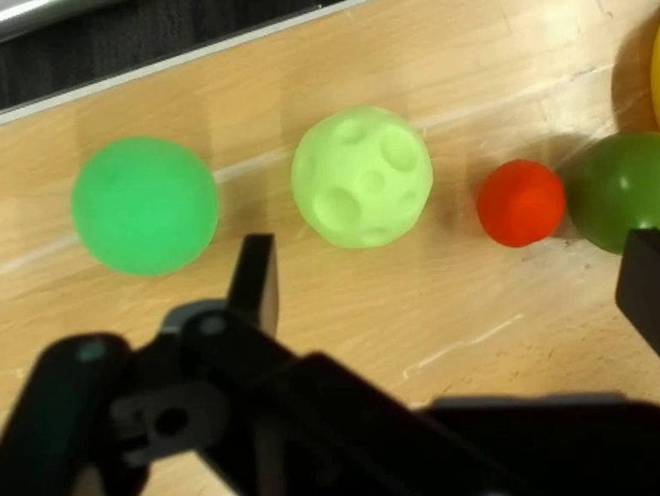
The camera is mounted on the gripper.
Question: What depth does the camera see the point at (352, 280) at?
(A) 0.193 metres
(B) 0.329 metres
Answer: B

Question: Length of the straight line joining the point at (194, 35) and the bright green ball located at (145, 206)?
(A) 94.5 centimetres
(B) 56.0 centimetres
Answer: A

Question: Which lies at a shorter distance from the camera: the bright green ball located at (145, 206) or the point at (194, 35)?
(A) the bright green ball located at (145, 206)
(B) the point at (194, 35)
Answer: A

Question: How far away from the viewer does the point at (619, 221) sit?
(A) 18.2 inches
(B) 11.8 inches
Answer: B

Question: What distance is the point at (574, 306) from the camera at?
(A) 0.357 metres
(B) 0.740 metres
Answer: A

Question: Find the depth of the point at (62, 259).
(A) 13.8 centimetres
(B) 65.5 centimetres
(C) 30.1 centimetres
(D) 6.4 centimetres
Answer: C

